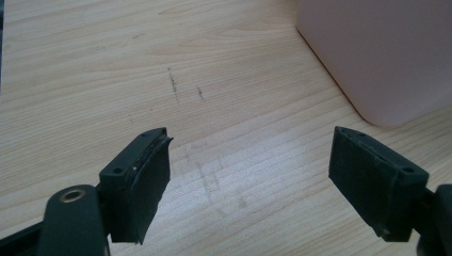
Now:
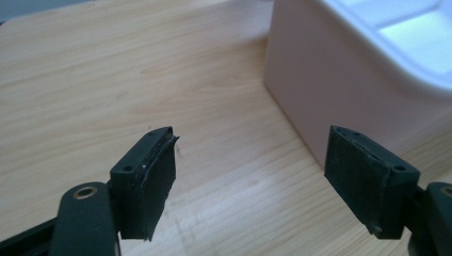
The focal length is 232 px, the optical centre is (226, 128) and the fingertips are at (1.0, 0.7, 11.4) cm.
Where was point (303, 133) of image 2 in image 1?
[340, 82]
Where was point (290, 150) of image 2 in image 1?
[325, 98]
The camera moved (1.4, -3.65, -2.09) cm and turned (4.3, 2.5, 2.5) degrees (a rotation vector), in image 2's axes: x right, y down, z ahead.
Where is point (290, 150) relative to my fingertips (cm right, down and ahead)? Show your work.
In image 1: (325, 98)
Lens distortion: small
With the camera's turn undone = (325, 98) rotated by (-4.3, -2.5, -2.5) degrees = (312, 112)
Disparity in y = 112 − 150 = -38 px
Pixels from centre = 112 − 128 = -16 px
Depth = (focal length × move down − pixels from centre × move ahead) / disparity = (232 × (-3.65) − (-16) × (-2.09)) / (-38) = (-846.8 − 33.44) / (-38) = -880.24 / (-38) = 23.2 cm
Right of the camera = (x − centre x) × depth / focal length = (290 − 226) × 23.2 / 232 = 6.4 cm
Down from the camera = (y − centre y) × depth / focal length = (150 − 128) × 23.2 / 232 = 2.2 cm
From the fingertips = (right, down, depth) − fingertips = (6.4, 2.2, 23.2) − (1.0, 0.7, 11.4) = (5.4, 1.5, 11.8) cm
Between the fingers? no
